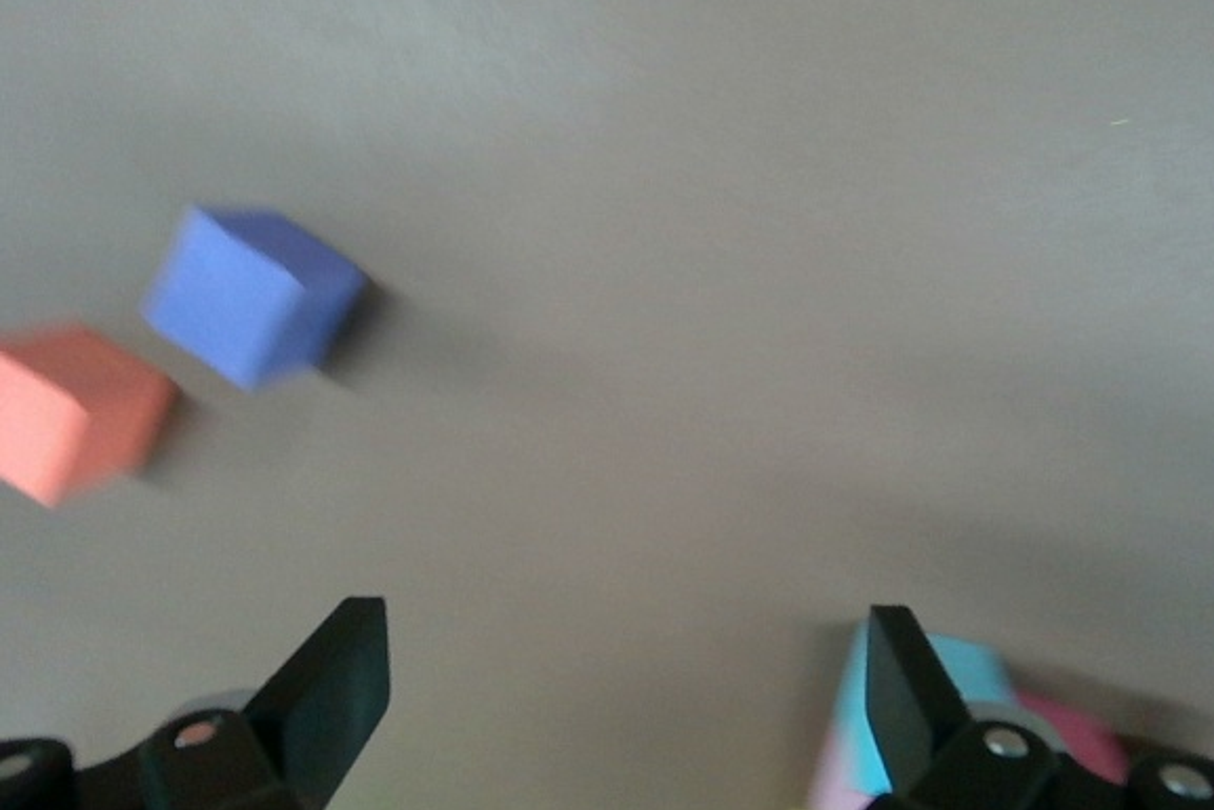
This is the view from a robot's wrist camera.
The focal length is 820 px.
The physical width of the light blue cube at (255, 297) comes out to 8.8 cm.
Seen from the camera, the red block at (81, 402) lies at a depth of 39.7 cm.
